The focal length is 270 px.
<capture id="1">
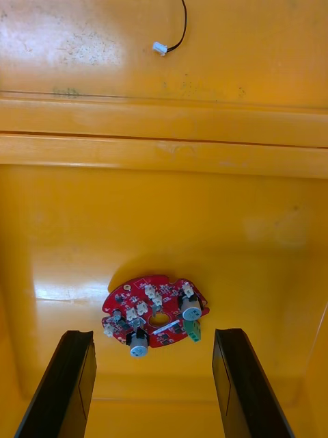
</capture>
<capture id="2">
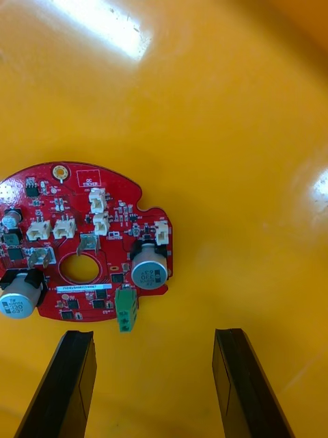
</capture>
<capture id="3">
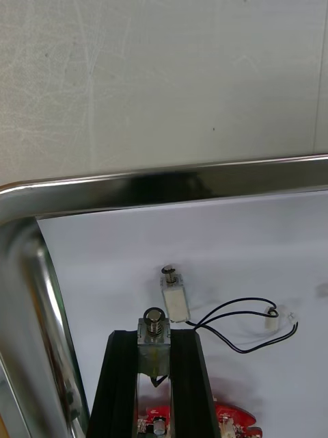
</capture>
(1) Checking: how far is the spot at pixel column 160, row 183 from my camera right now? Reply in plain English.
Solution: The spot at pixel column 160, row 183 lies at roughly 90 mm from the camera.
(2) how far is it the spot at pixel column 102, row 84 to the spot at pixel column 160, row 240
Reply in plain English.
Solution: The vector from the spot at pixel column 102, row 84 to the spot at pixel column 160, row 240 has a length of 72 mm.
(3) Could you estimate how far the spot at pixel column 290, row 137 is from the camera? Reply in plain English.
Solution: The camera sees the spot at pixel column 290, row 137 at a depth of 117 mm.
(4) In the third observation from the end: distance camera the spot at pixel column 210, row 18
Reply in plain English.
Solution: The camera is separated from the spot at pixel column 210, row 18 by 166 mm.
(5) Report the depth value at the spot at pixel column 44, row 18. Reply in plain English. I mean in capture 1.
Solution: The spot at pixel column 44, row 18 lies at roughly 167 mm from the camera.
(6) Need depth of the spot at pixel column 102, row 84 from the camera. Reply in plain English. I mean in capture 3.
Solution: Relative to the camera, the spot at pixel column 102, row 84 sits at a depth of 107 mm.
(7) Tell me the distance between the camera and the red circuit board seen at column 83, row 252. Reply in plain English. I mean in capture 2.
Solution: The distance between the lens and the red circuit board seen at column 83, row 252 is 126 mm.
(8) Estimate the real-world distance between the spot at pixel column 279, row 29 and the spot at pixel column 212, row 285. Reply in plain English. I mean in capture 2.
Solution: Measured in 3D, the distance from the spot at pixel column 279, row 29 to the spot at pixel column 212, row 285 is 123 mm.
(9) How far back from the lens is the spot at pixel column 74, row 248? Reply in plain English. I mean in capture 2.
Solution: The depth at the spot at pixel column 74, row 248 is 124 mm.
